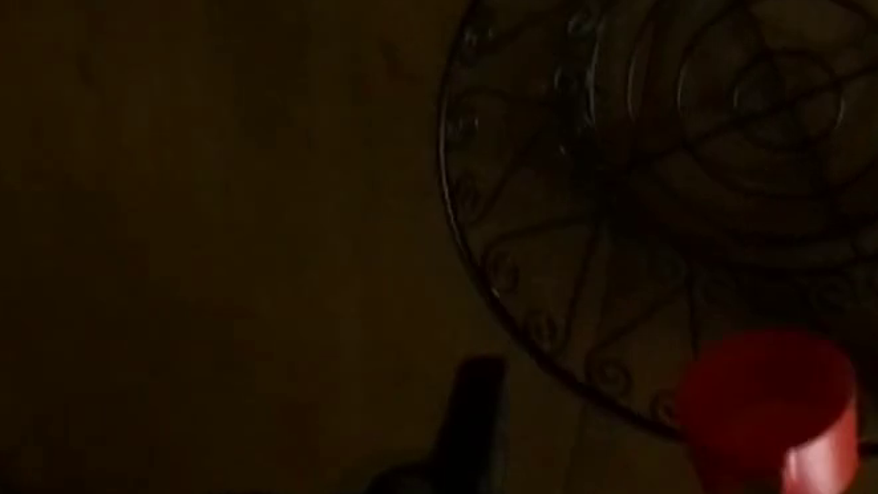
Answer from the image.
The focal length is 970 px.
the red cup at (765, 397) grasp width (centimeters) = 5.0
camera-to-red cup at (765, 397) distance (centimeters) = 28.5
